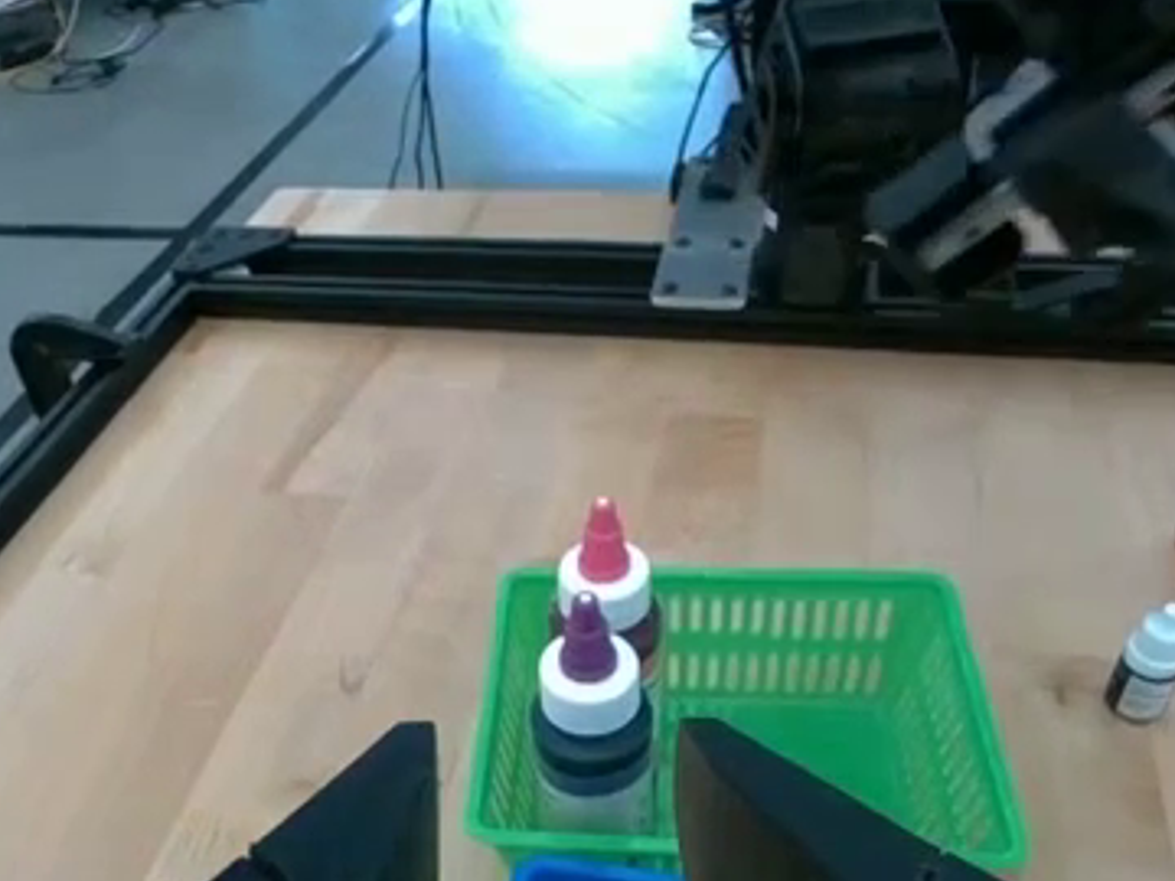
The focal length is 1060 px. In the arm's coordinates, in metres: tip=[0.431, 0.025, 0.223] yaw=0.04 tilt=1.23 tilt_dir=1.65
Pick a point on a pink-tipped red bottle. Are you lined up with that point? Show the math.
Pink-tipped red bottle: pixel (608, 572)
Spot straight below the gripper: below the picture
Error right in the picture ≈ 0.022 m
Error up in the picture ≈ 0.156 m
Picture right, in the arm's axes = (cos(yaw), sin(yaw)) = (cos(0.04), sin(0.04)) = (0.999, 0.040)
Picture up, in the arm's axes = (-sin(yaw), cos(yaw)) = (-0.040, 0.999)
Move = error right * picture right + error up * picture up = 0.022 * (0.999, 0.040) + 0.156 * (-0.040, 0.999) = (0.016, 0.157) m
Target = tip + move = (0.431, 0.025) + (0.016, 0.157) = (0.447, 0.182) m
Distance to move = sqrt(0.016^2 + 0.157^2) = 0.158 m
Lined up (within 0.02 m)? 0.158 >= 0.02, so no
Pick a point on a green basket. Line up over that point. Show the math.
Green basket: pixel (817, 657)
Spot straight below the gripper: below the picture
Error right in the picture ≈ 0.100 m
Error up in the picture ≈ 0.194 m
Picture right, in the arm's axes = (cos(yaw), sin(yaw)) = (cos(0.04), sin(0.04)) = (0.999, 0.040)
Picture up, in the arm's axes = (-sin(yaw), cos(yaw)) = (-0.040, 0.999)
Move = error right * picture right + error up * picture up = 0.100 * (0.999, 0.040) + 0.194 * (-0.040, 0.999) = (0.092, 0.198) m
Target = tip + move = (0.431, 0.025) + (0.092, 0.198) = (0.523, 0.223) m
Distance to move = sqrt(0.092^2 + 0.198^2) = 0.218 m
Lined up to begin with (within 0.02 m)? 0.218 >= 0.02, so no
